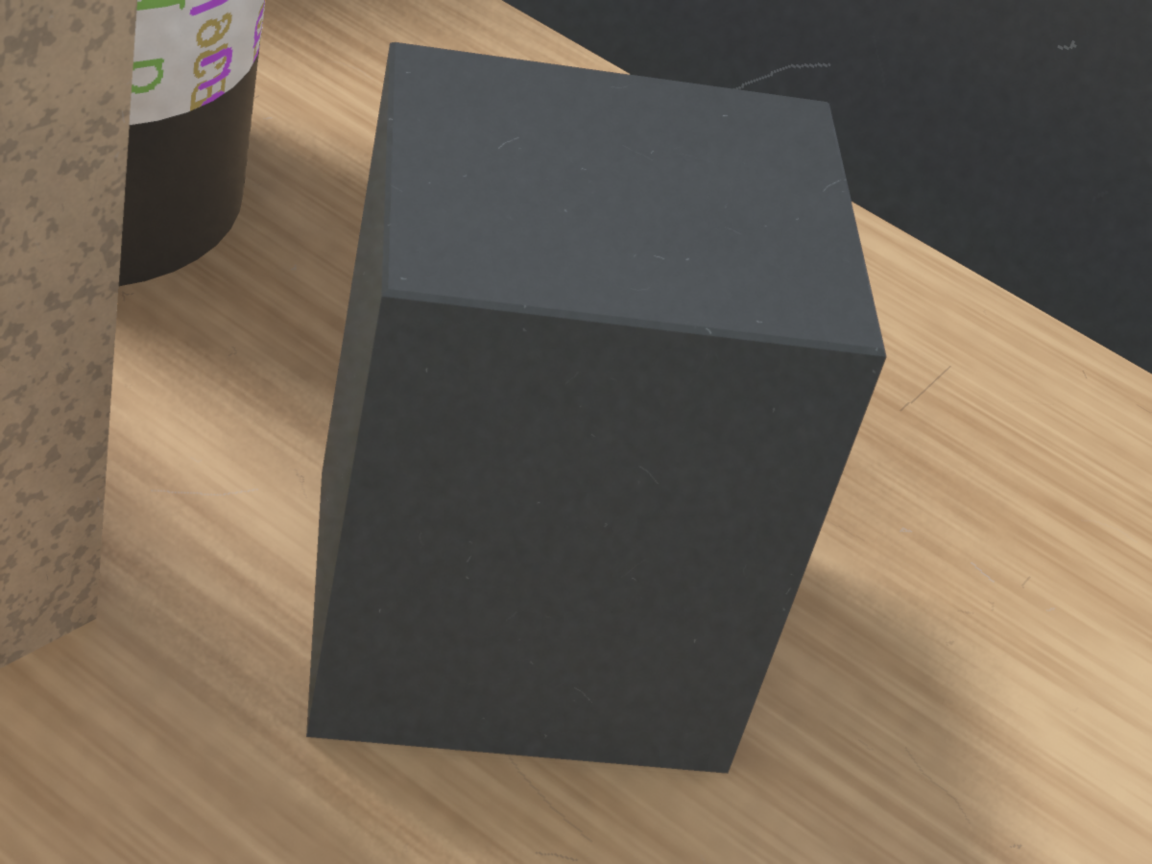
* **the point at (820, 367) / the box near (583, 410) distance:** 0.035 m.
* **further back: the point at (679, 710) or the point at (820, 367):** The point at (679, 710).
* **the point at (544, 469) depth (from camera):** 0.325 m.
